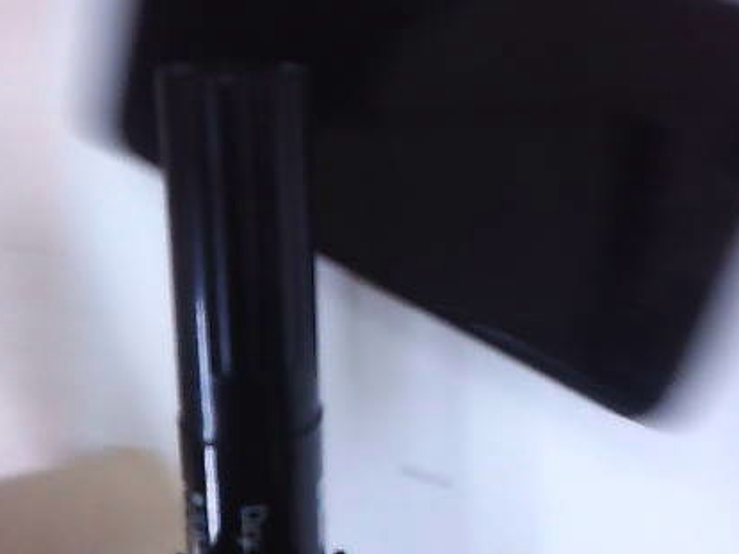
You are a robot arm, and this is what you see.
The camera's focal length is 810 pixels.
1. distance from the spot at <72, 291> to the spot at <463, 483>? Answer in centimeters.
~14.8 centimeters
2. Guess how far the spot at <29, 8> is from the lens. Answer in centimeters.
~25.8 centimeters
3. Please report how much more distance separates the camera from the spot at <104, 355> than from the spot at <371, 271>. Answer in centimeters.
~7.0 centimeters
